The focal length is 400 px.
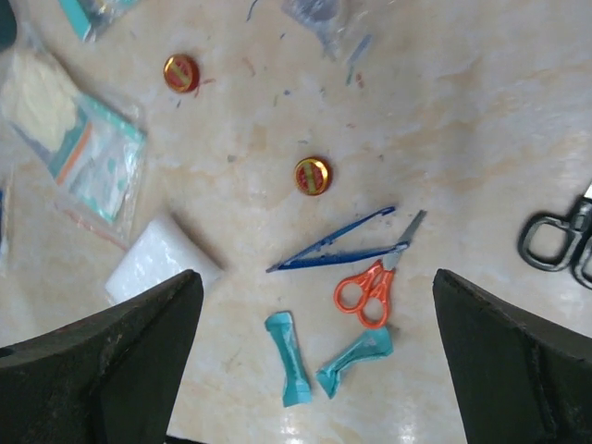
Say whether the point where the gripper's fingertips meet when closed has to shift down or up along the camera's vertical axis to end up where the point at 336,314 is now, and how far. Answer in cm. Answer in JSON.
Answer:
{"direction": "down", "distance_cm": 4.6}

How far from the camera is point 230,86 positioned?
0.283 metres

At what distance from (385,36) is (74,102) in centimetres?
25.0

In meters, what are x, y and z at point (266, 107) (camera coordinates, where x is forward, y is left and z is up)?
(0.275, 0.019, 0.078)

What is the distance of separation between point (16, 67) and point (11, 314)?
0.884ft

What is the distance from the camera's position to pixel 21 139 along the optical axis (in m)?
0.383

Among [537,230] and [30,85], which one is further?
[30,85]

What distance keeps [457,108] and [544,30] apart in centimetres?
5.7

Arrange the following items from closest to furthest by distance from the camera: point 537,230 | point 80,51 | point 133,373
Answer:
point 133,373 < point 537,230 < point 80,51

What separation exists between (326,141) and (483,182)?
0.332ft

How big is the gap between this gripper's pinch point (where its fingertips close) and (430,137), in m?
0.135

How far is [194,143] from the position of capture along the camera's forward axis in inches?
12.06

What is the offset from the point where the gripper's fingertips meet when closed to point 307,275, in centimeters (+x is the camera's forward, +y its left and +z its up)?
(14.5, -0.1, -1.8)

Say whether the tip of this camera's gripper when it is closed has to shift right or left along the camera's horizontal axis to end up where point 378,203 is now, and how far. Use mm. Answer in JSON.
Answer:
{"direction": "right", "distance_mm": 46}

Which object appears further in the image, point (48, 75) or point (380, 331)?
point (48, 75)

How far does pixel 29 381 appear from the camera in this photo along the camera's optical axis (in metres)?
0.064

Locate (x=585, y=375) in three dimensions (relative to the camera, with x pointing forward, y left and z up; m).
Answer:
(0.061, -0.047, -0.025)

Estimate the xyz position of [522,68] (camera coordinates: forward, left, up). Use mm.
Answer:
(207, -123, 83)

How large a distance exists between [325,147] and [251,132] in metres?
0.056

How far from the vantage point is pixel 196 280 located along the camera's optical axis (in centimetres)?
14.6

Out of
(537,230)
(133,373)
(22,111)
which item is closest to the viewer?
(133,373)

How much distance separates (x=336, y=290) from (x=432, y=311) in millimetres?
68

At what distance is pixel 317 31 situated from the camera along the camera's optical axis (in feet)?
0.817

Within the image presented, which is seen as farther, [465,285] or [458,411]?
[458,411]

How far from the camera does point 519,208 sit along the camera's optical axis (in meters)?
0.224

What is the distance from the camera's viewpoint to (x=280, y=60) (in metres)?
0.263

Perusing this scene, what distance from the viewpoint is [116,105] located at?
32.8 centimetres
